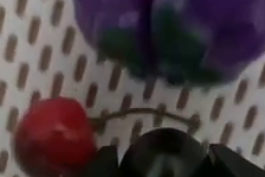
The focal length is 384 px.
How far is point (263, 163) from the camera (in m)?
0.128
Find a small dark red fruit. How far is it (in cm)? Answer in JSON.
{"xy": [54, 140], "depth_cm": 10.6}
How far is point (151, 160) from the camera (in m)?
0.097
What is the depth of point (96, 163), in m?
0.090
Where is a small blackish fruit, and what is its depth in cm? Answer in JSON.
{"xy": [162, 175], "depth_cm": 9.5}
